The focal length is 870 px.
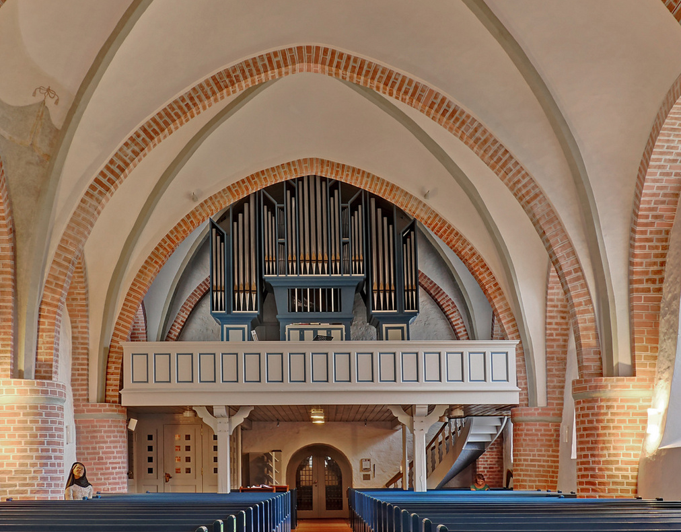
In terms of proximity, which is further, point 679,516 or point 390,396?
point 390,396

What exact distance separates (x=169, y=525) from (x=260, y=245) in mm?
15609

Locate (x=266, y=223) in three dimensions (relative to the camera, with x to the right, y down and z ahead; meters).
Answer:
(-1.72, -0.98, 20.14)

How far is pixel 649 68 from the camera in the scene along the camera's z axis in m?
10.3

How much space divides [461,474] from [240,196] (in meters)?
10.8

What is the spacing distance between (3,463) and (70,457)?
458 centimetres

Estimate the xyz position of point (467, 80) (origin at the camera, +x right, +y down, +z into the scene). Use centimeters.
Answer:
(170, -249, 1169)

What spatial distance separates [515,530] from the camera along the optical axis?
4285 millimetres

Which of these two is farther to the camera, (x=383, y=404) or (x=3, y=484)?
(x=383, y=404)

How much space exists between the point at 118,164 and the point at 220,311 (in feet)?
26.3

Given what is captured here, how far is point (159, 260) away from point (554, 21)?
31.3 ft

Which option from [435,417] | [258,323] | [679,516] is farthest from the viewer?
[258,323]

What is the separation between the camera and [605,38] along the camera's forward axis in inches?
397

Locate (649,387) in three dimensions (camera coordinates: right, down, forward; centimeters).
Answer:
(421, 165, 1200)

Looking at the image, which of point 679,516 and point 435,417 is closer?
point 679,516

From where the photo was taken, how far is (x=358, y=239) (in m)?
20.4

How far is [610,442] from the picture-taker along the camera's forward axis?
1206 cm

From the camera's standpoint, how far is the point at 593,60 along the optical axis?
409 inches

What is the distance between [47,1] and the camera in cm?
962

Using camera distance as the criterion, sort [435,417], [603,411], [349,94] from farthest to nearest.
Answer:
[435,417] > [349,94] > [603,411]

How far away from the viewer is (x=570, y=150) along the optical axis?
1144cm

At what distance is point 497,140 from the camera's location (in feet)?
40.1

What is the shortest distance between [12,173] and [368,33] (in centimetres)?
501
